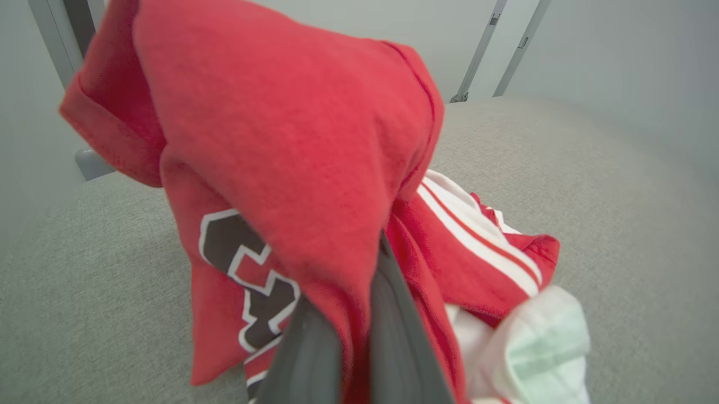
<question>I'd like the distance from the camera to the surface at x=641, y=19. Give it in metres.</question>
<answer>About 0.633 metres from the camera.</answer>
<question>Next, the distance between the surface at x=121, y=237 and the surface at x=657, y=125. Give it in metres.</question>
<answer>Straight line: 1.090 metres.</answer>
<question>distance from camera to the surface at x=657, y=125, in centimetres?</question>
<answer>Roughly 67.0 centimetres from the viewpoint.</answer>
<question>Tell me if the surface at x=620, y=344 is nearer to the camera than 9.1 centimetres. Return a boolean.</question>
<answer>false</answer>
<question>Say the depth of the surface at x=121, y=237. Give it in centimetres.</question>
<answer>Roughly 18.4 centimetres.</answer>
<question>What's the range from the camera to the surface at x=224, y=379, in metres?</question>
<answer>Around 0.129 metres.</answer>
